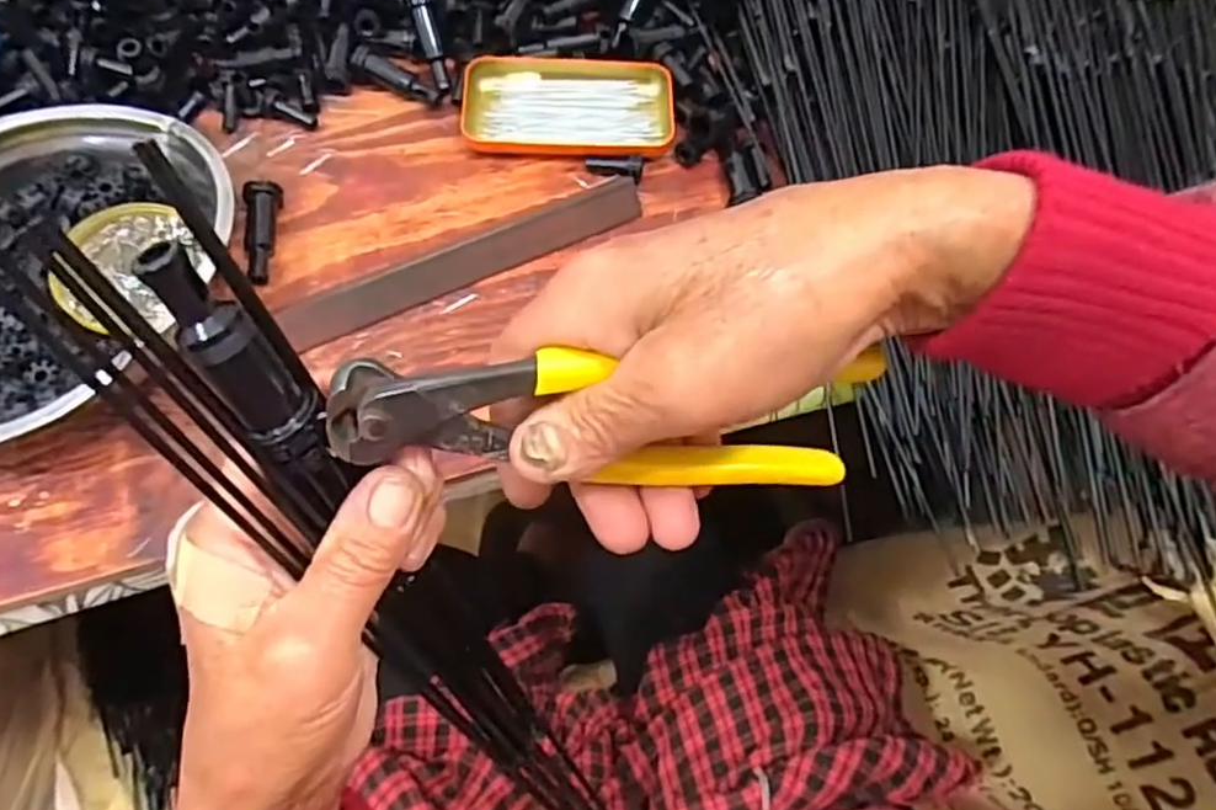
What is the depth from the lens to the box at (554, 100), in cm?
55.2
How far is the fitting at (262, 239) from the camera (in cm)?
50.0
